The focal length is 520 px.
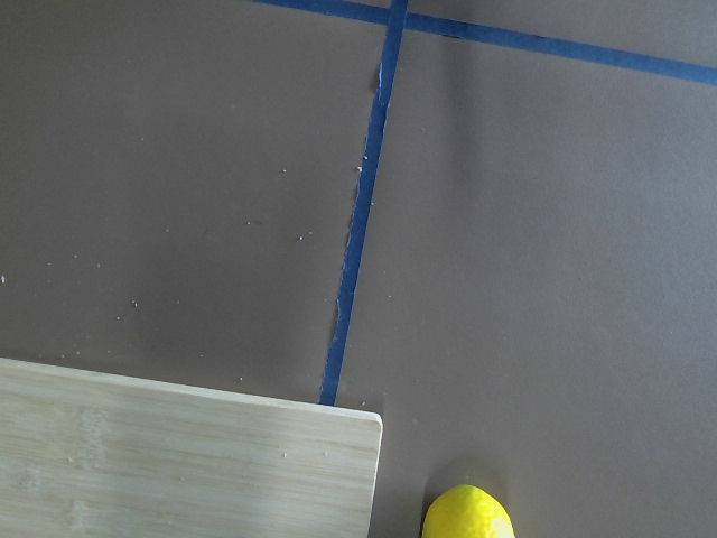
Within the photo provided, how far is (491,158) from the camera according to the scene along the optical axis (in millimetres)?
320

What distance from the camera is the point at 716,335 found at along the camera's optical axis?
0.321 metres

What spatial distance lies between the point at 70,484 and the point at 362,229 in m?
0.235

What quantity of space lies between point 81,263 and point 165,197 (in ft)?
0.221

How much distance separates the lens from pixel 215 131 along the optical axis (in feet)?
1.054

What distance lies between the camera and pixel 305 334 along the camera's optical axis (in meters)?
0.323

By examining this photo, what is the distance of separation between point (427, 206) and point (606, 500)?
0.215m

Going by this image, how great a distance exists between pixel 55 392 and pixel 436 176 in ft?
0.872

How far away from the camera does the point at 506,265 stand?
0.321 m

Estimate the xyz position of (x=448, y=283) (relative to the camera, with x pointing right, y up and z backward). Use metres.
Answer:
(0.056, -0.010, -0.321)

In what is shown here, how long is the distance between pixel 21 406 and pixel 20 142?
16.2 cm

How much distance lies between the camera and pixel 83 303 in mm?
324

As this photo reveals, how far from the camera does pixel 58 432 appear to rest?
310 mm

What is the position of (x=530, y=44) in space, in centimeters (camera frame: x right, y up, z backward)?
(10.6, 13.8, -31.9)

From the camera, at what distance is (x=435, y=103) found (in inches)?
12.58

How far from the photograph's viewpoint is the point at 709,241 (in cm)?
32.0

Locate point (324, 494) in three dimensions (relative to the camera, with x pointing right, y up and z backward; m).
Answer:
(-0.021, -0.137, -0.312)

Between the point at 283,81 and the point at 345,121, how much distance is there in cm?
4.6
